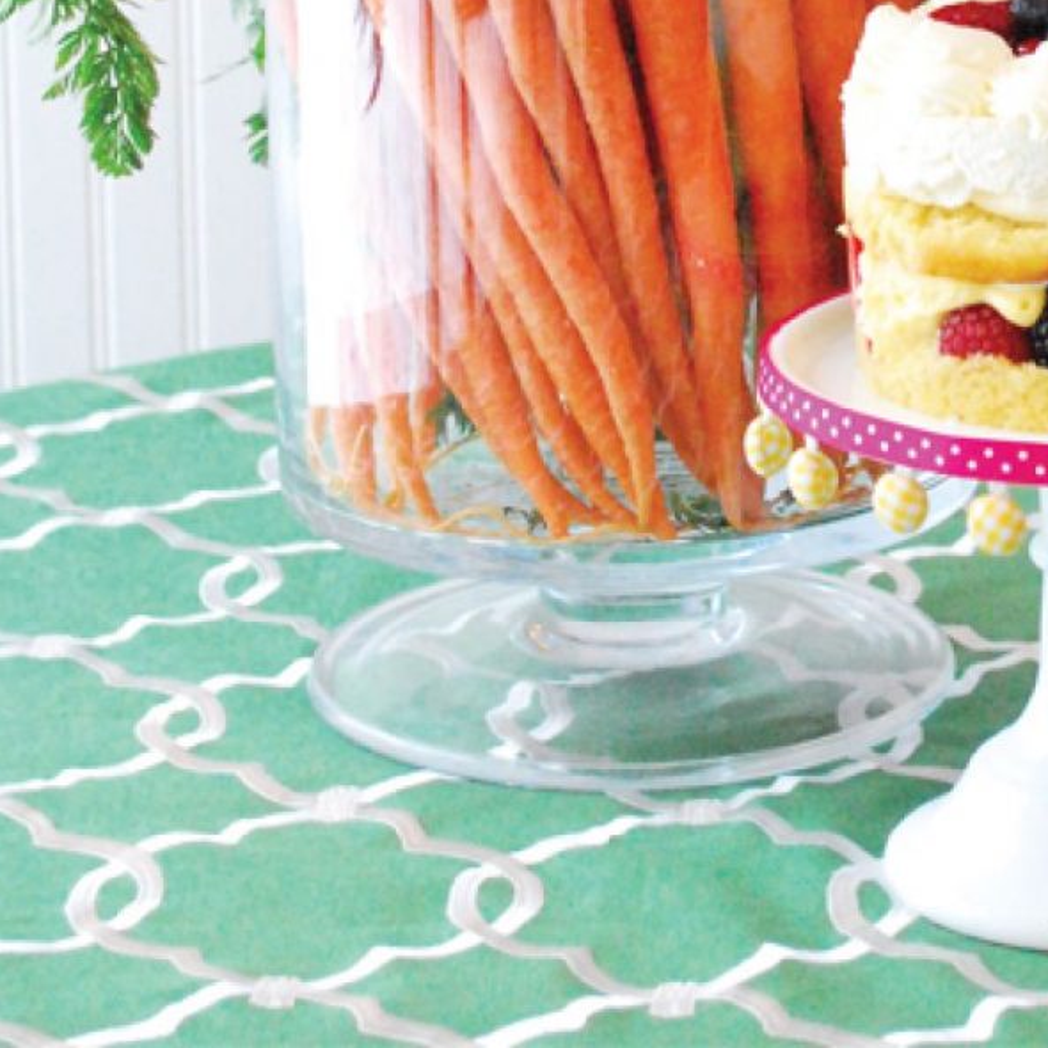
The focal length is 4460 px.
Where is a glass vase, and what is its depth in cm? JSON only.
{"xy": [588, 162], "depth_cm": 95.5}
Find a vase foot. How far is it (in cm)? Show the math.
Location: (629, 677)
Opposite edges: (309, 684), (949, 672)
Span in the image = sqrt((949 - 309)^2 + (684 - 672)^2) = 640 px
True span: about 14.7 cm
Depth = focal length * true span / span in the image = 4460 * 14.7 / 640 = 102.4 cm
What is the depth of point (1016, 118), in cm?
87.3
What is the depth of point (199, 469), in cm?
117.7
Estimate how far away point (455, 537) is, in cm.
97.3
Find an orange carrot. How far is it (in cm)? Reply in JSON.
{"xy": [684, 125], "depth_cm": 95.5}
